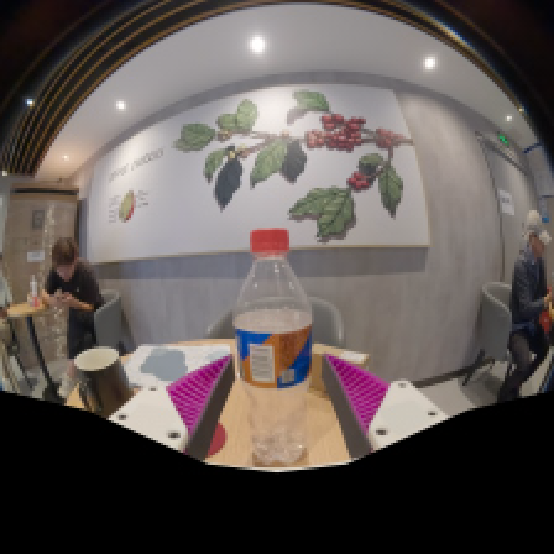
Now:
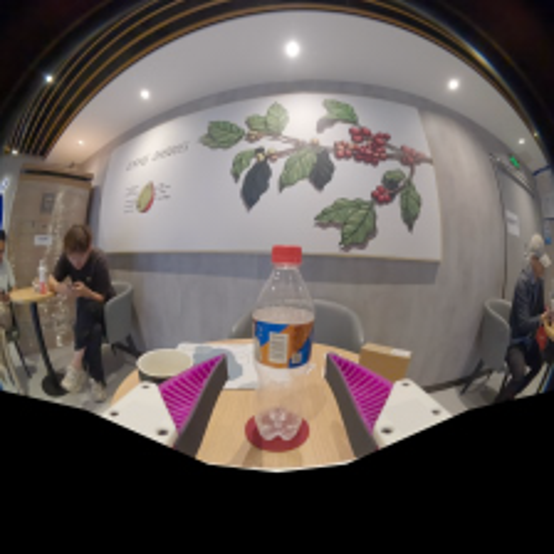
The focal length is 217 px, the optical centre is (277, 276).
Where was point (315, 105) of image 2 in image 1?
[285, 97]
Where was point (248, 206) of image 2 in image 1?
[221, 205]
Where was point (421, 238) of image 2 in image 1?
[406, 223]
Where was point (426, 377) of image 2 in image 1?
[423, 370]
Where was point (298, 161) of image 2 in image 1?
[268, 155]
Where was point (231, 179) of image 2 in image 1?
[204, 180]
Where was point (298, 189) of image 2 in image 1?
[270, 183]
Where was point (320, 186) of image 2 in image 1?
[292, 178]
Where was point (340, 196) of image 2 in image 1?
[314, 186]
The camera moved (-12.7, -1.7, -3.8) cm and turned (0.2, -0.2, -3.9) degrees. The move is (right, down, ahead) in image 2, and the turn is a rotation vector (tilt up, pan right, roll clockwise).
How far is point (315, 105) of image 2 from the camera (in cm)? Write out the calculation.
Same point in image 1: (285, 97)
Lens distortion: too large to triangulate
Depth by eye ~ 114.5 cm
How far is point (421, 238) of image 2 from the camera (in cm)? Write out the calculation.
Same point in image 1: (406, 223)
Lens distortion: too large to triangulate
Depth by eye ~ 113.6 cm
